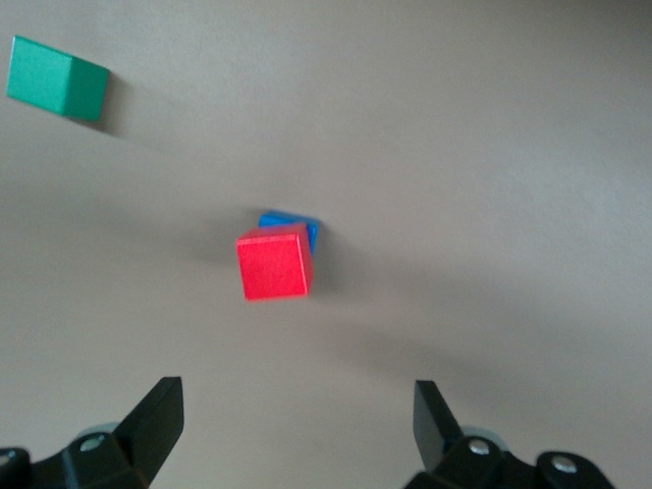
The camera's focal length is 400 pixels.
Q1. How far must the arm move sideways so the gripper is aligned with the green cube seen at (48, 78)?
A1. It comes to 21.6 centimeters to the left.

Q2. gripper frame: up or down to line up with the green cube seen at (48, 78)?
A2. Shift up.

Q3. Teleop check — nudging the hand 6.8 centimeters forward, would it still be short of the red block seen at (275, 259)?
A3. yes

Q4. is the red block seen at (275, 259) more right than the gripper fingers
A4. no

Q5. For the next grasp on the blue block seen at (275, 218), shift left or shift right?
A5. Left!

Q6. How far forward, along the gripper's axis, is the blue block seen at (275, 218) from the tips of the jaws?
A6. About 19.2 centimeters.

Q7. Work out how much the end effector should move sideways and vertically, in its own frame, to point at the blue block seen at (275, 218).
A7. It's 3.4 centimeters to the left and 6.2 centimeters up.

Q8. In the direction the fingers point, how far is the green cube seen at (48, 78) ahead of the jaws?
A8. That'd be 17.8 centimeters.

